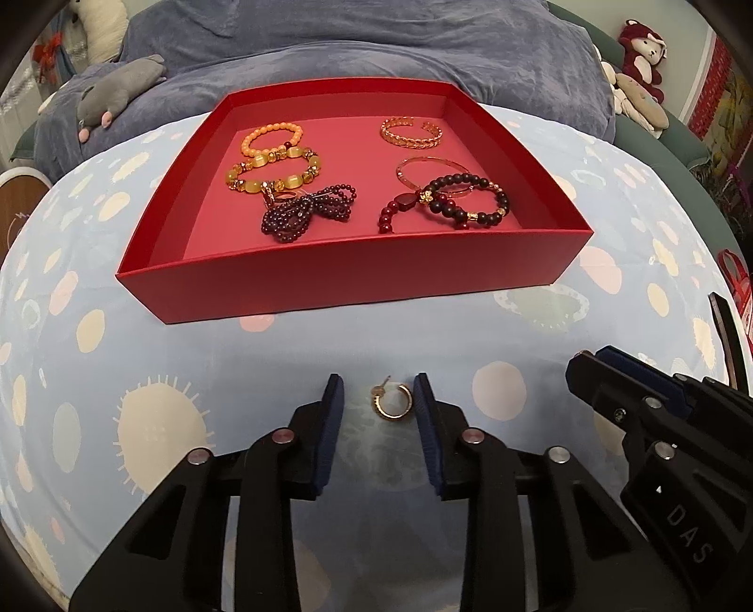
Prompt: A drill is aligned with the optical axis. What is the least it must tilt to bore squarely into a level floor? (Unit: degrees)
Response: Around 30 deg.

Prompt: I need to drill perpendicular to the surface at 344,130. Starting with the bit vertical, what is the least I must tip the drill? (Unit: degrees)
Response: Around 1 deg.

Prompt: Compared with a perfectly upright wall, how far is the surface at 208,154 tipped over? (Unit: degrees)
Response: Around 1 deg.

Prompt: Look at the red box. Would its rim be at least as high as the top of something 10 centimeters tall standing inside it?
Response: No.

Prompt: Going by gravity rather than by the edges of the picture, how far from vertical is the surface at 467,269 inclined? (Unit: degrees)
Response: Around 0 deg.

